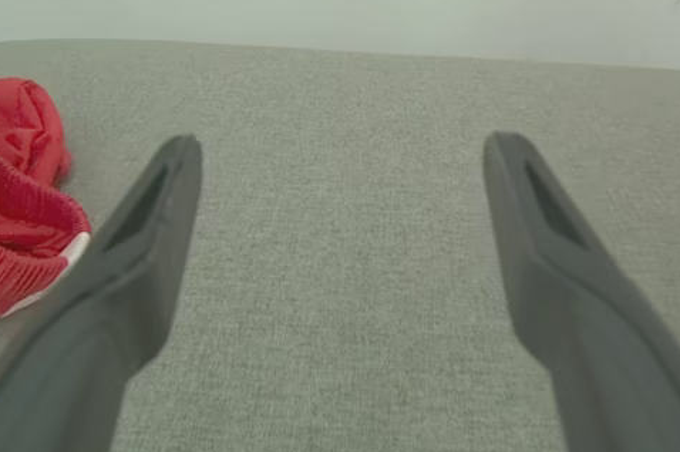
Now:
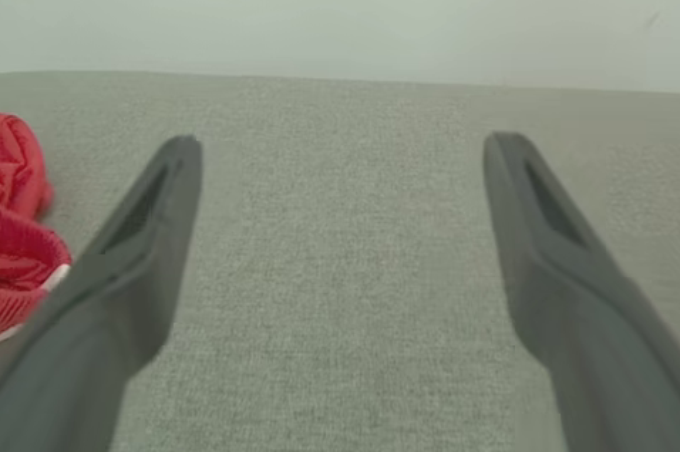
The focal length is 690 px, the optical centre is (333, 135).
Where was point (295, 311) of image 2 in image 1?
[320, 285]
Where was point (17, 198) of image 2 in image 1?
[35, 164]
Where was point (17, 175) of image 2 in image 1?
[35, 141]
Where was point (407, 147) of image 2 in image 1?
[433, 120]
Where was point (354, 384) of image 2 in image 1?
[382, 361]
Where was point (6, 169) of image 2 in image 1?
[24, 135]
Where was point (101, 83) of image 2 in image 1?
[119, 50]
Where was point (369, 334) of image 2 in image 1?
[397, 310]
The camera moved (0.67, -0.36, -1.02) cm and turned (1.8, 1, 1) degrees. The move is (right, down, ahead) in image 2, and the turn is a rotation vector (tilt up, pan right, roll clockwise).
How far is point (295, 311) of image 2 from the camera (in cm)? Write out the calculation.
Same point in image 1: (320, 285)
Lens distortion: small
Corrected for the turn = (320, 285) rotated by (-1.8, -1, -1) degrees = (311, 308)
Parallax in x = 311 − 295 = 16 px
Pixels from centre = 311 − 333 = -22 px
Depth = (focal length × move right − pixels from centre × move ahead) ÷ parallax = (690 × 0.67 − (-22) × (-1.02)) ÷ 16 = (462.3 − 22.44) ÷ 16 = 439.86 ÷ 16 = 27.5 cm
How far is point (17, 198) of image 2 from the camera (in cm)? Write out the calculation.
Same point in image 1: (35, 164)
Lens distortion: small
Corrected for the turn = (35, 164) rotated by (-1.8, -1, -1) degrees = (21, 191)
Parallax in y = 191 − 198 = -7 px, too small to triangulate
Depth ≈ 30.5 cm
